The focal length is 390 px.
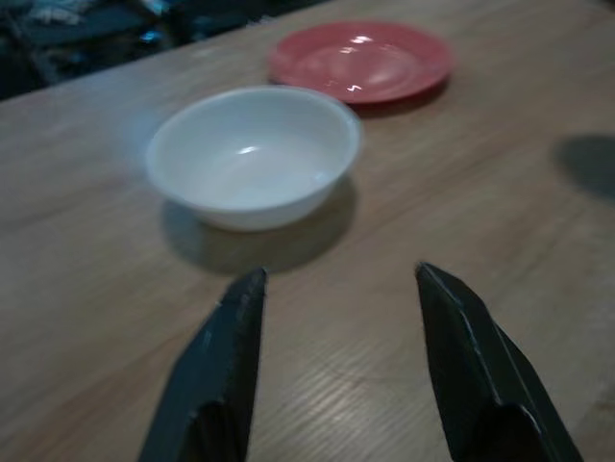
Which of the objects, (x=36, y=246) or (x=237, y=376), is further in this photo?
(x=36, y=246)

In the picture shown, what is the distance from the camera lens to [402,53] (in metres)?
0.475

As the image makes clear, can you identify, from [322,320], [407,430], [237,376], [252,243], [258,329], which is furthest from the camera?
[252,243]

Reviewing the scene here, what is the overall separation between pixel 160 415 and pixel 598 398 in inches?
8.95

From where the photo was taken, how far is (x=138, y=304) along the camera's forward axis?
0.826 ft

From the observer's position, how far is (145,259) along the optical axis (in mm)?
277

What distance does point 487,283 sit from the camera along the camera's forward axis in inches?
9.97

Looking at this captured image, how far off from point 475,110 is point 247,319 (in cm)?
38.2

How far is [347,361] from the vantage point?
220 millimetres

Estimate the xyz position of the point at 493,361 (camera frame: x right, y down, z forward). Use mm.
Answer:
(33, 24, 71)

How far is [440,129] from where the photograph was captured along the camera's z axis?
372 millimetres

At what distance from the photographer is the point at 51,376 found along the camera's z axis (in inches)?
8.66

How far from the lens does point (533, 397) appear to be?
6.6cm

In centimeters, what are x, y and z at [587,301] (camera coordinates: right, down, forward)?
(16.8, 4.3, 24.1)

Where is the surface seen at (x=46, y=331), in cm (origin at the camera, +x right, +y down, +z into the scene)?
(-16.4, 6.1, 24.0)

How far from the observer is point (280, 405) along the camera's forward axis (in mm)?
205

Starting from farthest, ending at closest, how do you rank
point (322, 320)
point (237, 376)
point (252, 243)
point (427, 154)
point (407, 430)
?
point (427, 154) → point (252, 243) → point (322, 320) → point (407, 430) → point (237, 376)

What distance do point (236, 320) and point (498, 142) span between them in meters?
0.343

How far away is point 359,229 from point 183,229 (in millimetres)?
133

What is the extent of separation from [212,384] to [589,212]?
320mm

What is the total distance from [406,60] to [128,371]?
0.429 metres

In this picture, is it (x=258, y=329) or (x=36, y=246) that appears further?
(x=36, y=246)

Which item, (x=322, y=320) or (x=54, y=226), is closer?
(x=322, y=320)
